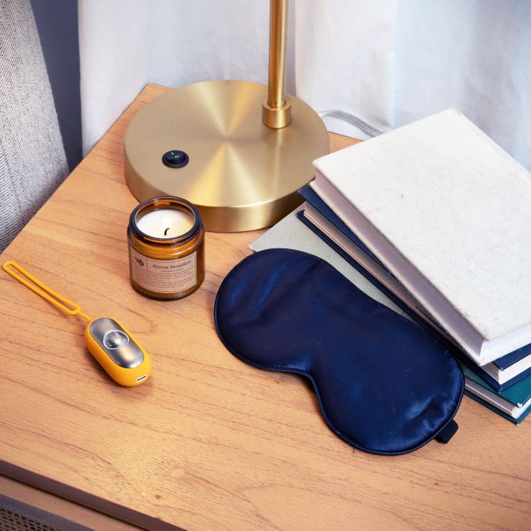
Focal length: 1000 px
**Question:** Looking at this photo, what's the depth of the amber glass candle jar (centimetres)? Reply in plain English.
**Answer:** The image puts the amber glass candle jar at a depth of 76.2 cm.

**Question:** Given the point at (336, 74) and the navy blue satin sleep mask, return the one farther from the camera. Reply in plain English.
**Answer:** As for the point at (336, 74) and the navy blue satin sleep mask, the farther away is the point at (336, 74).

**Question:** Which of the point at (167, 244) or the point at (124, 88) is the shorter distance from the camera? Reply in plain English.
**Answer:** Between the point at (167, 244) and the point at (124, 88), the one that comes first in depth is the point at (167, 244).

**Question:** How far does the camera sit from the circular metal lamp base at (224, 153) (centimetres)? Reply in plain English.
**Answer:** The distance from the camera to the circular metal lamp base at (224, 153) is 88.4 cm.

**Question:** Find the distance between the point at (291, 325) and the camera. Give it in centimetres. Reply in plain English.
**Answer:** From the viewpoint of this photo, the point at (291, 325) is 76.8 cm away.

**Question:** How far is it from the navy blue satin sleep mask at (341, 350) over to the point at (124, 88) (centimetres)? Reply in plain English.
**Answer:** The real-world distance between the navy blue satin sleep mask at (341, 350) and the point at (124, 88) is approximately 37.9 cm.

